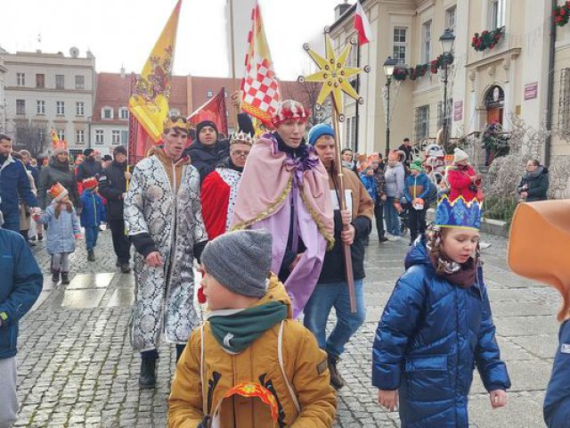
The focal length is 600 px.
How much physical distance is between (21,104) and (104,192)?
7508 centimetres

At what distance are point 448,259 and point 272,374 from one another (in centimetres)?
110

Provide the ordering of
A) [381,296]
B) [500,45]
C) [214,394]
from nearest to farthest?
[214,394] → [381,296] → [500,45]

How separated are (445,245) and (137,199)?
2465 millimetres

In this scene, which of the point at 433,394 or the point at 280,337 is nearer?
the point at 280,337

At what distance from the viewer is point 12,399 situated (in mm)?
3283

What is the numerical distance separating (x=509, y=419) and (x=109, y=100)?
77.4 meters

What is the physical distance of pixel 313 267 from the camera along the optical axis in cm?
391

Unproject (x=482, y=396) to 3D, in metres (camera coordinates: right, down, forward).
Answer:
(1.41, 1.30, 4.25)

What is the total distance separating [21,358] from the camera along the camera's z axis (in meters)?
5.19

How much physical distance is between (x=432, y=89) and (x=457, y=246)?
26.2m

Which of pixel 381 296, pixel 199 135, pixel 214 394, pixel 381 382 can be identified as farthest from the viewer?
pixel 381 296

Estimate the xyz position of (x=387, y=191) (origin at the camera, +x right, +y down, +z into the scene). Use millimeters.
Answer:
(2215, -489, 12820)

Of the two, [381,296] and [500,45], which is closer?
[381,296]

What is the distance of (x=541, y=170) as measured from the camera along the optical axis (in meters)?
12.0

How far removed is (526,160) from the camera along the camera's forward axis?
1465cm

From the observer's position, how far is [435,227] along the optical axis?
2.88 metres

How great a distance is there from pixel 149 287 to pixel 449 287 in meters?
2.42

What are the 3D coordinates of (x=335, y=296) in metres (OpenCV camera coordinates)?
(0.36, 0.59, 4.27)

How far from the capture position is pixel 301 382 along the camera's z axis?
85.7 inches

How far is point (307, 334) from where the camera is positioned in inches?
88.0

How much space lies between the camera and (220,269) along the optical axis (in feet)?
7.18

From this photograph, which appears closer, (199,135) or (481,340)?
(481,340)
